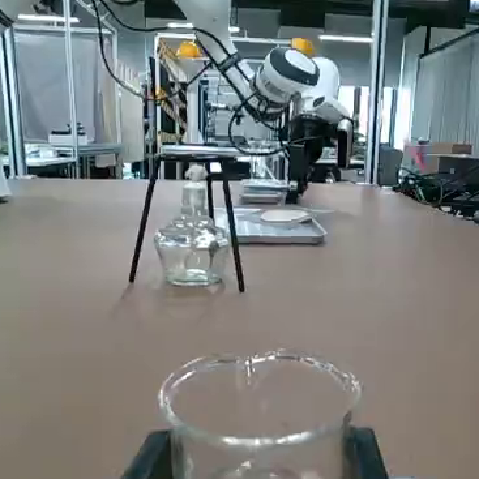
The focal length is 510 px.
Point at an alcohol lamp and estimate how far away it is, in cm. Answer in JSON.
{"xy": [192, 246], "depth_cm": 48.8}
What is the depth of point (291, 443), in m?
0.125
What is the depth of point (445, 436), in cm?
25.6
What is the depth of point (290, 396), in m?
0.166
